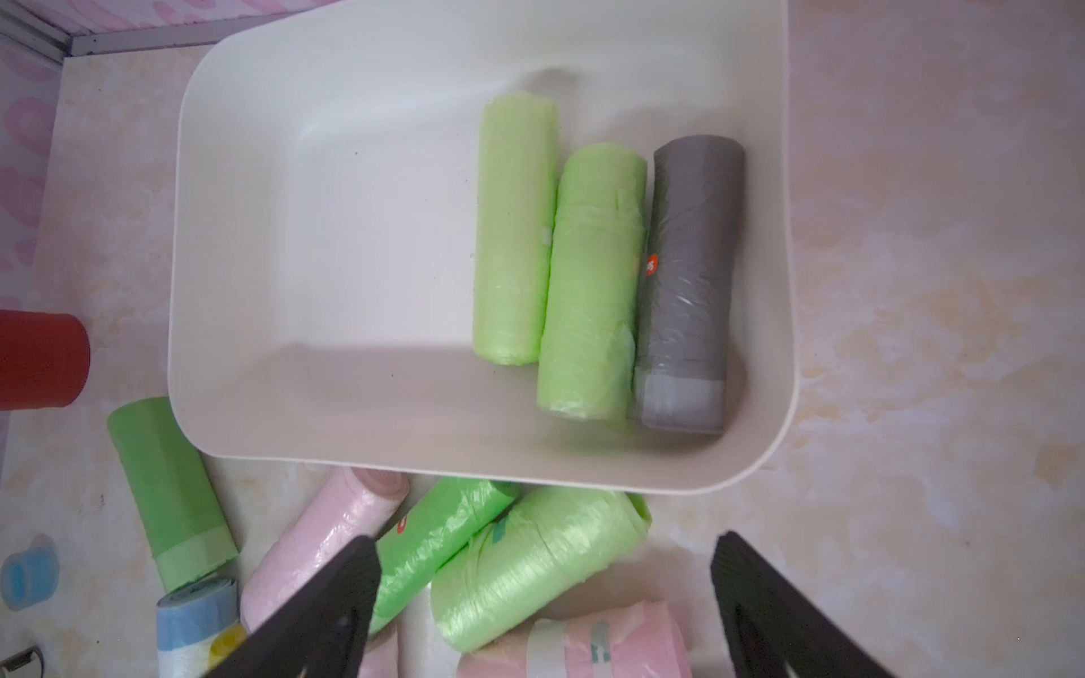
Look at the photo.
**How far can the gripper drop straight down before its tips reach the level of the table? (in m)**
0.161 meters

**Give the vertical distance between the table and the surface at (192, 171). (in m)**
0.073 meters

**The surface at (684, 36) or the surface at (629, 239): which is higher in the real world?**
the surface at (629, 239)

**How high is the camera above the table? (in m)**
0.255 meters

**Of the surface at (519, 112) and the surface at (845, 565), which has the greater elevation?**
the surface at (519, 112)

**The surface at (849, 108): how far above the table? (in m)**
0.000 meters

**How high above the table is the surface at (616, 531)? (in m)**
0.048 meters

